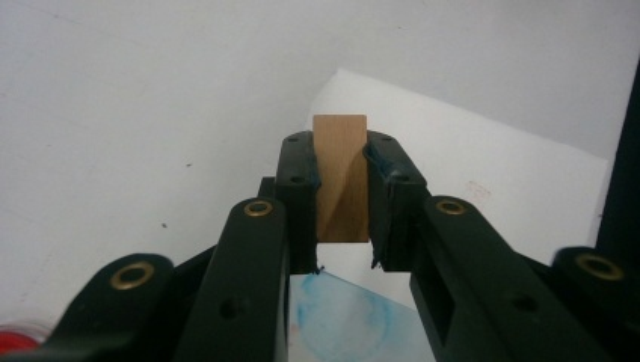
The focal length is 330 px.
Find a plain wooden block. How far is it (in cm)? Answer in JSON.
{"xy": [341, 177], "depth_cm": 10.1}
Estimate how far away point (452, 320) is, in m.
0.064
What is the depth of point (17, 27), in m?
0.211
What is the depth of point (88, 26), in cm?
20.9
